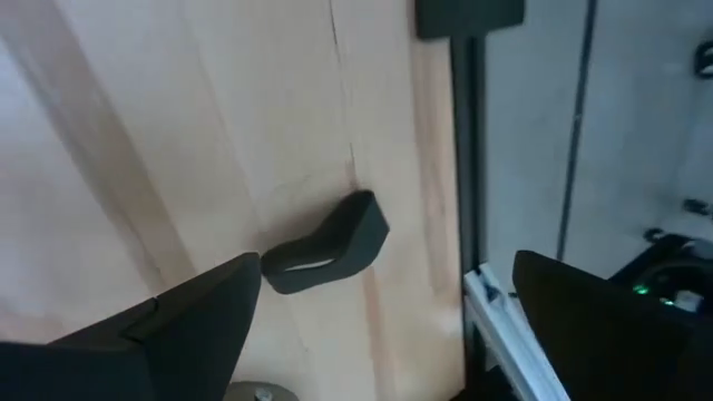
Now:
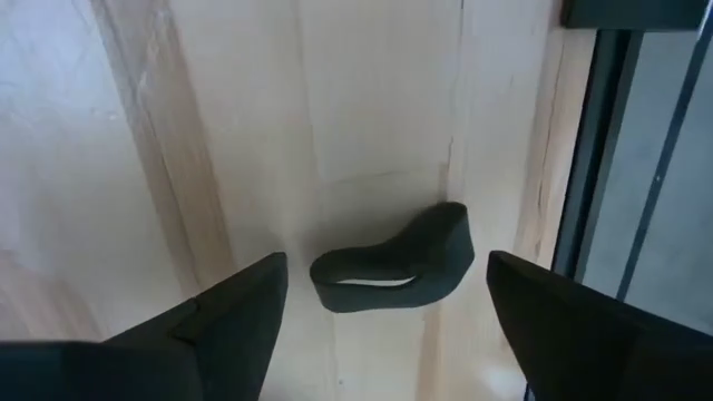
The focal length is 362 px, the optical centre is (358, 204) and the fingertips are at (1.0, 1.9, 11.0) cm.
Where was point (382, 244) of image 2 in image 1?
[311, 235]
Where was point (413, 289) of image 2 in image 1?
[344, 263]
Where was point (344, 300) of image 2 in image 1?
[291, 283]
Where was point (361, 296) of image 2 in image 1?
[304, 278]
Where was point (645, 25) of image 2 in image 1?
[485, 26]
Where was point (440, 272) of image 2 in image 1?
[362, 245]
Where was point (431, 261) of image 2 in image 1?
[352, 241]
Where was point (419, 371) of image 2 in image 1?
[368, 325]
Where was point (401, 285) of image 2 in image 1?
[335, 262]
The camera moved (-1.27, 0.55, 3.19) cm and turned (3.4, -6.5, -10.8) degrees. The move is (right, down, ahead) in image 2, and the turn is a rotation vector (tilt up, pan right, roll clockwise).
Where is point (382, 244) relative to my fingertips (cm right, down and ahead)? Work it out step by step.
In image 1: (311, 235)
Lens distortion: small
Without the rotation = (311, 235) rotated by (-3.4, 6.5, 10.8) degrees = (345, 251)
Shift in x = 345 − 382 = -37 px
Pixels from centre = 345 − 358 = -13 px
Depth = (focal length × move right − pixels from centre × move ahead) ÷ shift = (362 × (-1.27) − (-13) × 3.19) ÷ (-37) = (-459.74 − (-41.47)) ÷ (-37) = -418.27 ÷ (-37) = 11.3 cm
Right of the camera = (x − centre x) × depth ÷ focal length = (382 − 358) × 11.3 ÷ 362 = 0.7 cm
Down from the camera = (y − centre y) × depth ÷ focal length = (244 − 204) × 11.3 ÷ 362 = 1.2 cm
Offset = (right, down, depth) − fingertips = (0.7, 1.2, 11.3) − (1.0, 1.9, 11.0) = (-0.3, -0.7, 0.3) cm
Between the fingers? maybe
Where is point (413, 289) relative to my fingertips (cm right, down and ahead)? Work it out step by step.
In image 1: (344, 263)
Lens distortion: small
Without the rotation = (344, 263) rotated by (-3.4, 6.5, 10.8) degrees = (372, 285)
Shift in x = 372 − 413 = -41 px
Pixels from centre = 372 − 358 = 14 px
Depth = (focal length × move right − pixels from centre × move ahead) ÷ shift = (362 × (-1.27) − 14 × 3.19) ÷ (-41) = (-459.74 − 44.66) ÷ (-41) = -504.4 ÷ (-41) = 12.3 cm
Right of the camera = (x − centre x) × depth ÷ focal length = (413 − 358) × 12.3 ÷ 362 = 1.9 cm
Down from the camera = (y − centre y) × depth ÷ focal length = (289 − 204) × 12.3 ÷ 362 = 2.9 cm
Offset = (right, down, depth) − fingertips = (1.9, 2.9, 12.3) − (1.0, 1.9, 11.0) = (0.9, 1.0, 1.3) cm
Between the fingers? maybe
